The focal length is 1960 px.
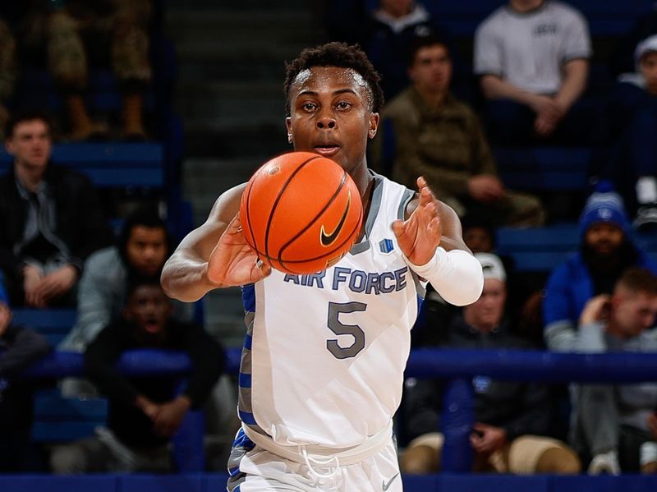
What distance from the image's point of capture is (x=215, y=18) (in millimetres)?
15825

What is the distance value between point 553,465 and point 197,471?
64.9 inches

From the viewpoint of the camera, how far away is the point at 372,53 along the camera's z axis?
1320cm

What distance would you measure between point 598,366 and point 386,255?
120 inches

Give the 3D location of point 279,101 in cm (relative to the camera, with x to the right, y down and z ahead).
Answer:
(-38, -111, 1507)

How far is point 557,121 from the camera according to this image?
43.5 ft

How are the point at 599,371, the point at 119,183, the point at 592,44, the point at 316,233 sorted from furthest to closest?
the point at 592,44
the point at 119,183
the point at 599,371
the point at 316,233

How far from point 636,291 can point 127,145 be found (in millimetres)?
4380

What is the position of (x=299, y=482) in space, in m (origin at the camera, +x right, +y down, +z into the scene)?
(-0.09, 0.73, 6.08)

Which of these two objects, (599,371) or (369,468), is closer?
(369,468)

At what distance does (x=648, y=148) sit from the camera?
12.1 meters

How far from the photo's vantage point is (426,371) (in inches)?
347

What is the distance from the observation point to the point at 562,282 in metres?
10.6

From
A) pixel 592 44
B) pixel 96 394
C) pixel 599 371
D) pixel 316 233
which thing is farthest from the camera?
pixel 592 44

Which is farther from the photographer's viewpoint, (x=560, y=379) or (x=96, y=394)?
(x=96, y=394)

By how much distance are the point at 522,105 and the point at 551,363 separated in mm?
4539

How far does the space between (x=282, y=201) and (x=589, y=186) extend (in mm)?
7394

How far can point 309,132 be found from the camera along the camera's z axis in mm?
6037

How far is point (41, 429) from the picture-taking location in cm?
1064

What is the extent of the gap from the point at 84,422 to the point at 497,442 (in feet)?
8.56

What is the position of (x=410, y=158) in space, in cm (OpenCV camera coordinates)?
(51, -54, 1214)

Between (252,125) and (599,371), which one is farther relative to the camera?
(252,125)

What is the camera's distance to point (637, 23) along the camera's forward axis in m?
13.7
